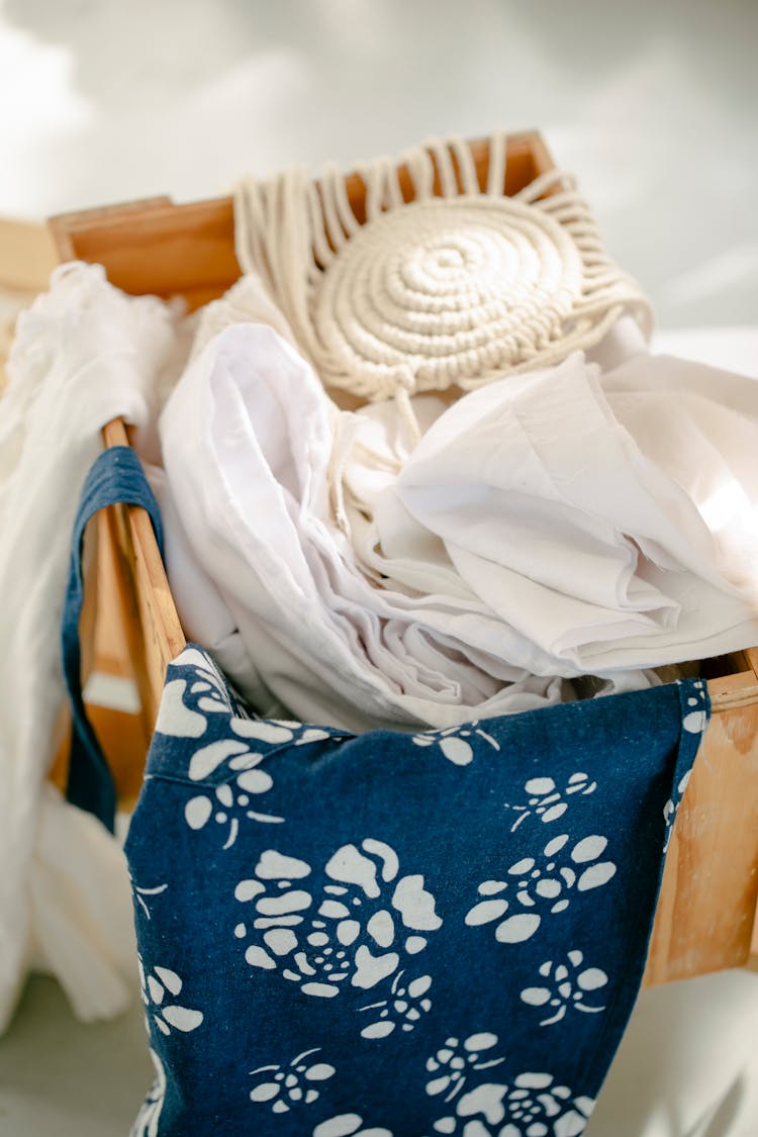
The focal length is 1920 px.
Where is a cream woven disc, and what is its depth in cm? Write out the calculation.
Pixel: (446, 296)
Edges: (318, 335), (580, 253)
Apparent span = sqrt((580 - 318)**2 + (335 - 253)**2) = 275 px
Actual span ~ 16.4 cm
Distance = focal length * actual span / apparent span = 1920 * 16.4 / 275 = 114.5 cm
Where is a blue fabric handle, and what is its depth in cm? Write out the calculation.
Pixel: (84, 739)
Edges: (81, 808), (111, 449)
Apparent span = sqrt((111 - 81)**2 + (808 - 449)**2) = 360 px
Actual span ~ 19.6 cm
Distance = focal length * actual span / apparent span = 1920 * 19.6 / 360 = 104.5 cm
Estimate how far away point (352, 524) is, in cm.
102.5
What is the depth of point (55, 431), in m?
1.090
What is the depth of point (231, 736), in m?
0.860
